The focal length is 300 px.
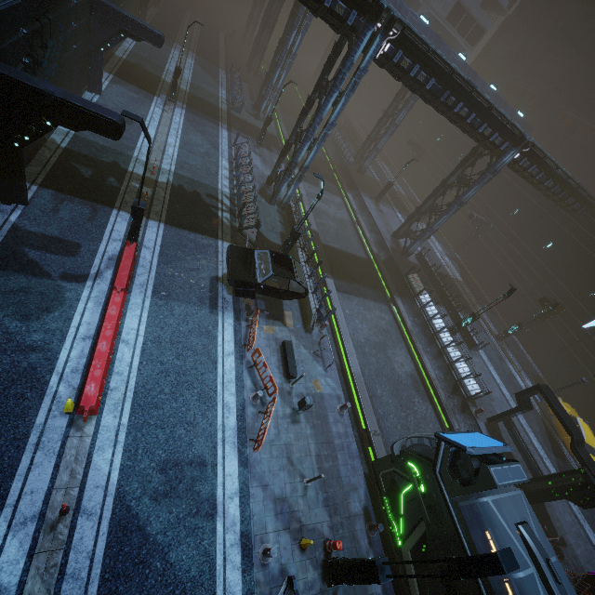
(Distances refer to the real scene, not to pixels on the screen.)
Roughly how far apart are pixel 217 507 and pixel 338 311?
12.1m

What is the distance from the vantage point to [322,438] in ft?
40.0

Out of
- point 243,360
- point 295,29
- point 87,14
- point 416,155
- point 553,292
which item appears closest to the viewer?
point 243,360

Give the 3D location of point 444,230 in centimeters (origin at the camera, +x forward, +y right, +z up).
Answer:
(4016, 1989, 910)

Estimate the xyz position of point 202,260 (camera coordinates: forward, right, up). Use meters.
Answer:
(14.88, -4.76, 1.84)

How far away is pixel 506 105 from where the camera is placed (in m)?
33.6

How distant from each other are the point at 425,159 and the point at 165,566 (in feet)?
172

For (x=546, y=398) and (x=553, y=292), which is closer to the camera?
(x=546, y=398)

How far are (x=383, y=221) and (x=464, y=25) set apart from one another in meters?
43.6

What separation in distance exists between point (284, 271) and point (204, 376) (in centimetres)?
569

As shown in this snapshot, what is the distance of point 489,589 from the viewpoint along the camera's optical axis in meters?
7.96

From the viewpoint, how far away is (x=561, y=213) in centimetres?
2897

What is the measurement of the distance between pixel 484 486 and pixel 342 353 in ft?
30.1

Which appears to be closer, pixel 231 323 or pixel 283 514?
pixel 283 514

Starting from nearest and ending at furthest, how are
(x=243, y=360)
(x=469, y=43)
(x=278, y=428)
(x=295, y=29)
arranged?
(x=278, y=428) < (x=243, y=360) < (x=295, y=29) < (x=469, y=43)

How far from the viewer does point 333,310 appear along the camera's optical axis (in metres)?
16.0

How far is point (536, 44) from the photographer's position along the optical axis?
49344 millimetres

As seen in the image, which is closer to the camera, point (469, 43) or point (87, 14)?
point (87, 14)

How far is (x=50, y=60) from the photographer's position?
42.1 ft

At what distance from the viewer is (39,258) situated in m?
10.9

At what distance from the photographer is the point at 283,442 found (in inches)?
443

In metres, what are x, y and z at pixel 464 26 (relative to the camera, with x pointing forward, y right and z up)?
(48.19, 27.03, 43.90)

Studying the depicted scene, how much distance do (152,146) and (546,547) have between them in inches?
1217
